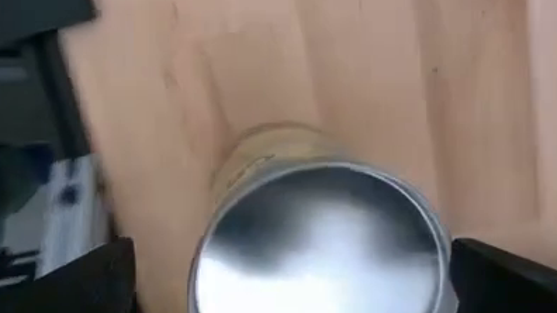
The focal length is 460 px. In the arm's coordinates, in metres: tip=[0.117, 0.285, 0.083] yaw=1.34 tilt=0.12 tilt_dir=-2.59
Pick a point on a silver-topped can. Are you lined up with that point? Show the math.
Silver-topped can: pixel (317, 279)
Going straight down, the gripper lands at: (302, 247)
Error right in the image ≈ 0.004 m
Error up in the image ≈ -0.009 m
Image right, in the arm's axes = (cos(yaw), sin(yaw)) = (cos(1.34), sin(1.34)) = (0.229, 0.973)
Image up, in the arm's axes = (-sin(yaw), cos(yaw)) = (-0.973, 0.229)
Move = error right × image right + error up × image up = 0.004 × (0.229, 0.973) + (-0.009) × (-0.973, 0.229) = (0.010, 0.002) m
Target = tip + move = (0.117, 0.285) + (0.010, 0.002) = (0.127, 0.287) m
Length of the move = √(0.010² + 0.002²) = 0.010 m
Lined up (within 0.02 m)? 0.010 < 0.02, so yes
